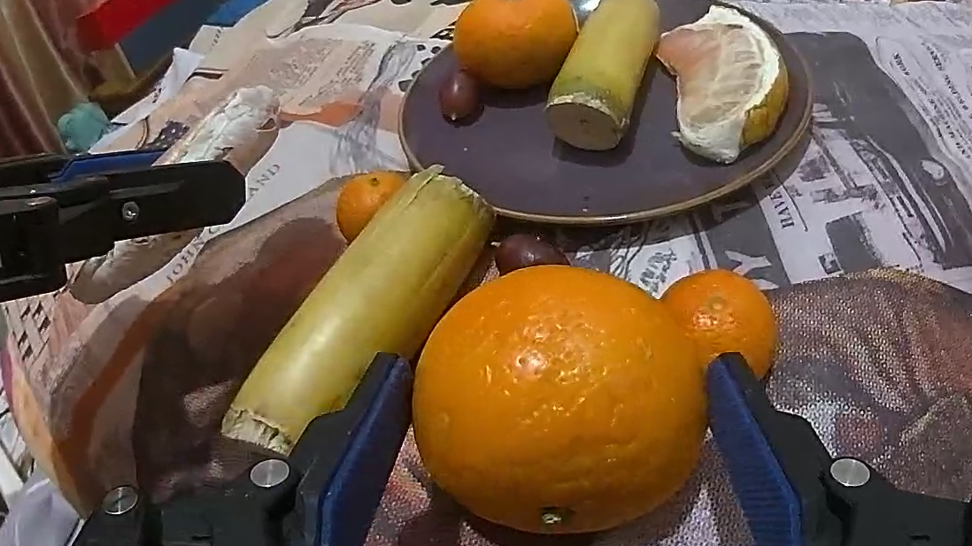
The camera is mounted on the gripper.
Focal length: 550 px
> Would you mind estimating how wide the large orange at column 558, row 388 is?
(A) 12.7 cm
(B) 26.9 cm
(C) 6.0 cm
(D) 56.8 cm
(C)
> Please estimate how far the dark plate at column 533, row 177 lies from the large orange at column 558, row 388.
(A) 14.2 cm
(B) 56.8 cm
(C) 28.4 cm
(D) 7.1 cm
(A)
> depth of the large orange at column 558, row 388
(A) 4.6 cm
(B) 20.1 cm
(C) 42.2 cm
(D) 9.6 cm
(D)
